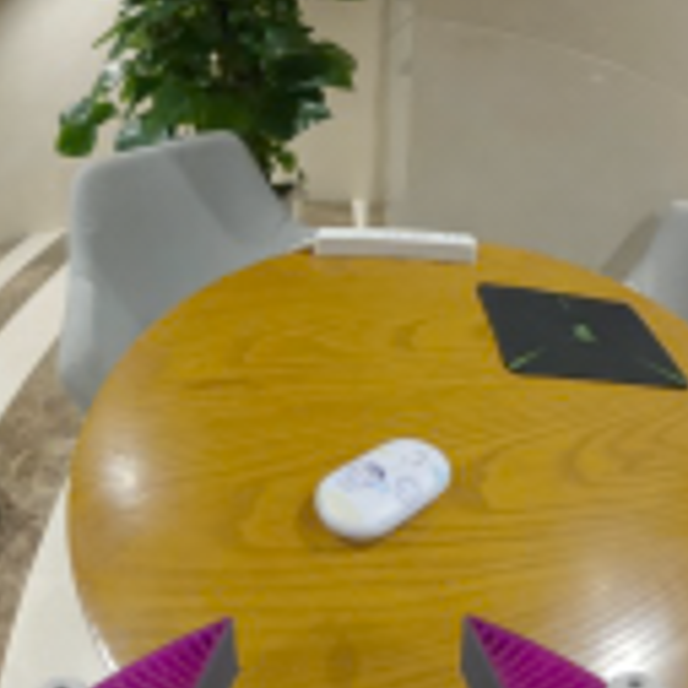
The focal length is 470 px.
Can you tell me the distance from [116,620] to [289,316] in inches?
14.79

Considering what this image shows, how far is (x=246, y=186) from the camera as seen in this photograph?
1.211 m

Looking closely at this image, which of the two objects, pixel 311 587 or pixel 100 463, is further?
pixel 100 463

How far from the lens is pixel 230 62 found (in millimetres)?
1373

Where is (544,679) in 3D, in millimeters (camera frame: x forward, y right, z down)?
(92, 53, 84)

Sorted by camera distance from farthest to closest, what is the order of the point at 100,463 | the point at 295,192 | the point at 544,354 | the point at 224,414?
the point at 295,192 → the point at 544,354 → the point at 224,414 → the point at 100,463

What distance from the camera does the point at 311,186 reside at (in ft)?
12.199

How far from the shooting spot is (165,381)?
1.455 feet

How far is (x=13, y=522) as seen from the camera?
1.129m

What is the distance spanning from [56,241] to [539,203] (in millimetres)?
3575

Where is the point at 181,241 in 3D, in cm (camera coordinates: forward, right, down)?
(115.9, -41.2, -28.0)

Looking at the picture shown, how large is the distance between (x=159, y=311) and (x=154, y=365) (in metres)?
0.737

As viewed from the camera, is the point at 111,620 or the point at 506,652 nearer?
the point at 506,652

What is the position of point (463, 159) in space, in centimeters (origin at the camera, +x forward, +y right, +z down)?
(106.0, 27.7, -45.6)

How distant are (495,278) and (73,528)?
23.32 inches

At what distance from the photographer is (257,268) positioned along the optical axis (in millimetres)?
664

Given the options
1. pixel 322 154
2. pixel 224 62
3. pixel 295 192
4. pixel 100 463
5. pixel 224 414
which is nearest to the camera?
pixel 100 463

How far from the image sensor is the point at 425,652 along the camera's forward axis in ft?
0.742

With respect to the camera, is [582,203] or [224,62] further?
[224,62]

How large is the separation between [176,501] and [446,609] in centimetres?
20.7

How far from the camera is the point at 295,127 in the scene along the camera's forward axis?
135.0cm

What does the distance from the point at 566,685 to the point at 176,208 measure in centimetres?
124.5

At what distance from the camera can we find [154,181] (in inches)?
43.28
